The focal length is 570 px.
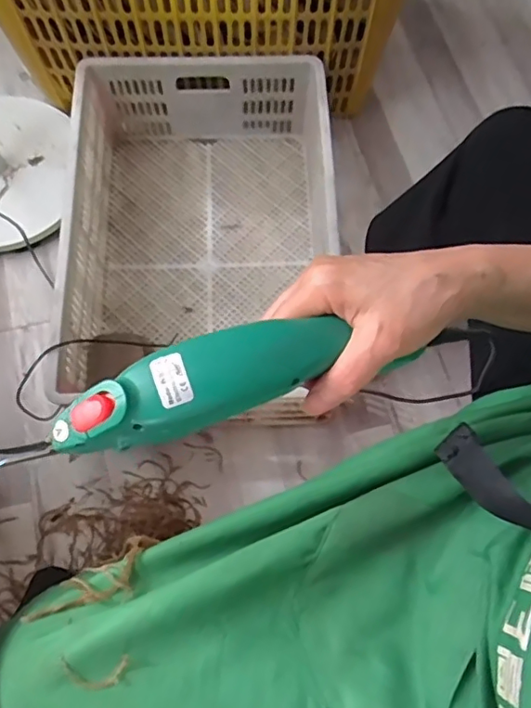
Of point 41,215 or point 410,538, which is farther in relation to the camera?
point 41,215

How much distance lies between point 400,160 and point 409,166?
5.1 centimetres

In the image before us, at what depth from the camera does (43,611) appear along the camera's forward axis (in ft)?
1.31

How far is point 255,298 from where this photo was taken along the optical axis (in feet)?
3.44

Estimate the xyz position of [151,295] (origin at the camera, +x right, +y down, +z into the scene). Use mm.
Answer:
(-208, -107, 1045)

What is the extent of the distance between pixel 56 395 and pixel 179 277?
364mm

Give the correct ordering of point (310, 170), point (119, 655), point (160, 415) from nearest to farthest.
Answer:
point (160, 415) < point (119, 655) < point (310, 170)

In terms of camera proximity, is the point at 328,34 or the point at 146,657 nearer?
the point at 146,657

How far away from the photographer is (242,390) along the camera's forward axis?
0.29 m

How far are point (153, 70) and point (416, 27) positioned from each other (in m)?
0.60

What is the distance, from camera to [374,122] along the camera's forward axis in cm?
117.7

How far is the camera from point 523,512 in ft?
0.95

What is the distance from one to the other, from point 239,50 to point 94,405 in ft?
3.00

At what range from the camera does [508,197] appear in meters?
0.60

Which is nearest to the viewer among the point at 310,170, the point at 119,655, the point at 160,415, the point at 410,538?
the point at 160,415

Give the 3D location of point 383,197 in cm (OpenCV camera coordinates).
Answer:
(23.9, -31.6, 114.5)

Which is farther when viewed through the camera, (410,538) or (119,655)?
(410,538)

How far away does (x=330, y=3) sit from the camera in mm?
923

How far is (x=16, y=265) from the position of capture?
3.490 ft

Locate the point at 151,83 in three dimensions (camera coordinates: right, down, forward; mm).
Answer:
(-207, -494, 1040)

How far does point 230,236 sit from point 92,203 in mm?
258

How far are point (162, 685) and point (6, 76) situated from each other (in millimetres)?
1297

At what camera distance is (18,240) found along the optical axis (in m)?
1.05
